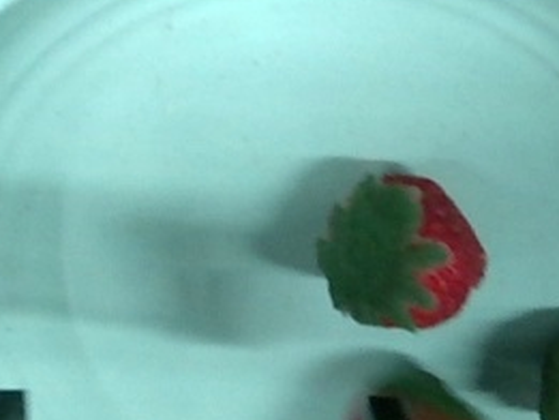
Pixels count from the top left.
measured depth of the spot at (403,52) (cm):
16.5
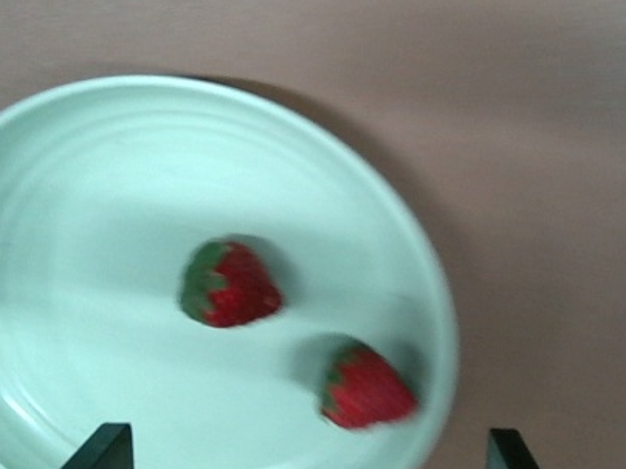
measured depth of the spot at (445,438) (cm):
26.0
